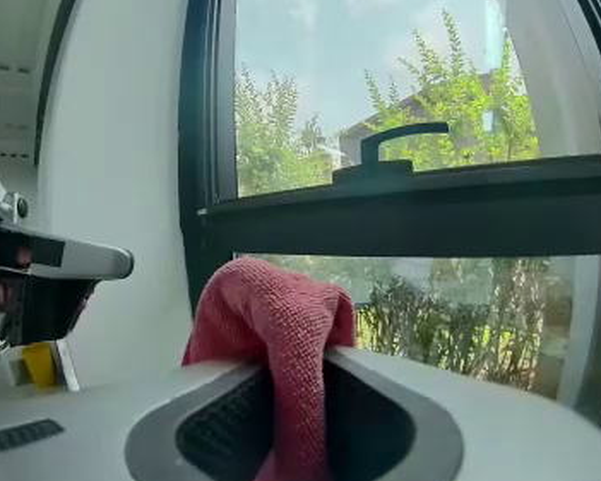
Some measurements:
The pink cloth at (276, 308) and pixel (177, 249) sit about 46.1 cm from each other.
Ranking the pink cloth at (276, 308) and pixel (177, 249) by depth, the farther comes out as pixel (177, 249).
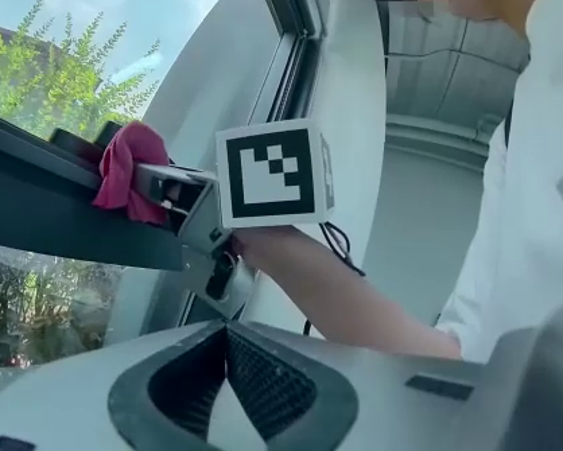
The cloth at (121, 168) and pixel (125, 128) sit about 3.9 cm from each other.
Ranking pixel (194, 267) and pixel (338, 197) by depth, the farther comes out as pixel (338, 197).
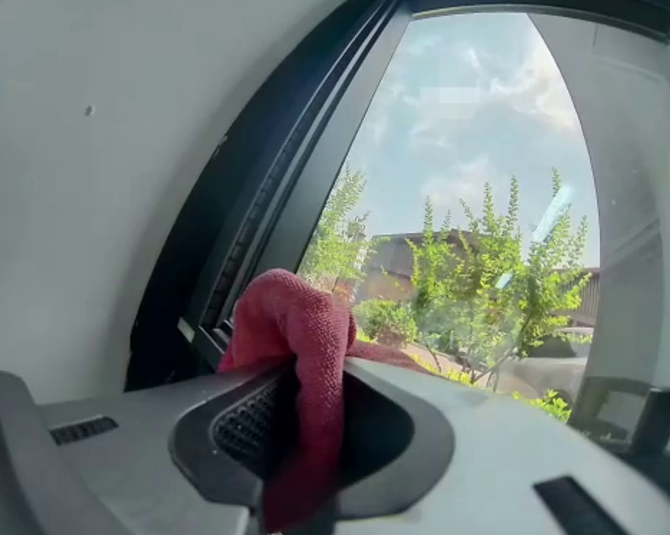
The cloth at (302, 332) and pixel (236, 125) sit about 20.0 cm from each other.
Ranking pixel (139, 183) and the cloth at (302, 332) by depth, the farther comes out as pixel (139, 183).
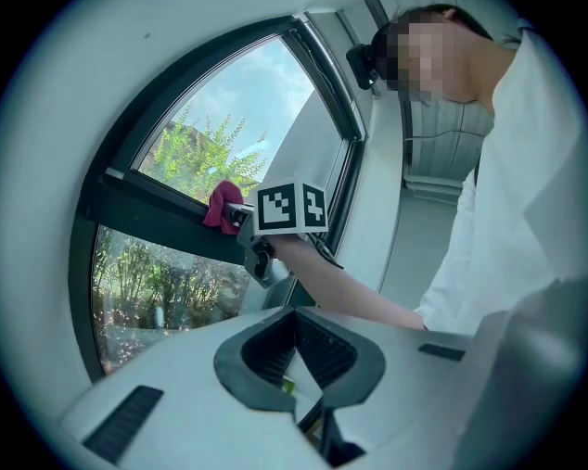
Pixel (309, 208) and the cloth at (222, 204) sit about 16.3 cm from each other.
Ranking pixel (256, 256) and pixel (392, 139) by depth, the farther comes out as pixel (392, 139).
